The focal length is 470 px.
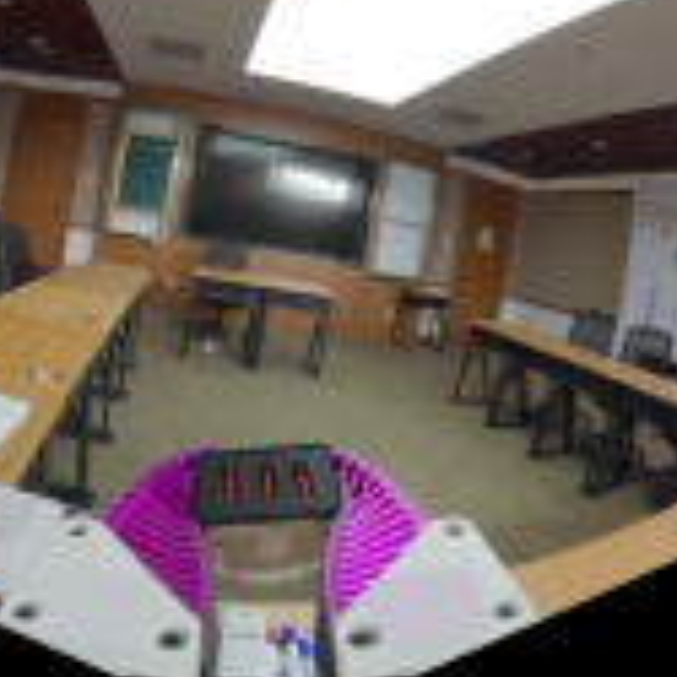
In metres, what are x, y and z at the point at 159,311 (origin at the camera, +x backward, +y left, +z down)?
(-5.159, 2.031, -0.278)

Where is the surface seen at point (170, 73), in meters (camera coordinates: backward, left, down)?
(-4.137, 1.693, -2.732)

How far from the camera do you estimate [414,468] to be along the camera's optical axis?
273.5 cm

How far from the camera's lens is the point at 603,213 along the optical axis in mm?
5327

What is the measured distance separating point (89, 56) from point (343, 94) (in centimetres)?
268.0

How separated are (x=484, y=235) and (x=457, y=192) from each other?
2.548 ft

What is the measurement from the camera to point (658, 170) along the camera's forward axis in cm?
433.0

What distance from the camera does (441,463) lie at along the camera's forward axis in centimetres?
285.7

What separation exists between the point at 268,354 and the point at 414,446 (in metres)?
1.96

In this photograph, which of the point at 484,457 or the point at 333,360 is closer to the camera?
the point at 484,457

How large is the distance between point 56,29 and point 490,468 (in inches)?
190.60

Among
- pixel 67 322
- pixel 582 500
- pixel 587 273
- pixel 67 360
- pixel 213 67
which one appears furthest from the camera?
pixel 587 273

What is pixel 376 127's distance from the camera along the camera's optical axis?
5504mm

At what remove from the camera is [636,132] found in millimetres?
3530

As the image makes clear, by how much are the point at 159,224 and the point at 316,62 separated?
2.74m

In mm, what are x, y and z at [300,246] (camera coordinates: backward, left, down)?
(-5666, 450, -1110)

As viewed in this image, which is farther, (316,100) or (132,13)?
(316,100)

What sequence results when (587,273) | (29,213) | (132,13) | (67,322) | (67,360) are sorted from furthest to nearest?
1. (587,273)
2. (29,213)
3. (132,13)
4. (67,322)
5. (67,360)

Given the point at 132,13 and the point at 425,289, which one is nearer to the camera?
the point at 132,13

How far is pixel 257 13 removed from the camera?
8.805ft

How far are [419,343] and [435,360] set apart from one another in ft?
2.18

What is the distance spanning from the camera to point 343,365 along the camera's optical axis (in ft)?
15.50

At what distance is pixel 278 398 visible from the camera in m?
3.43
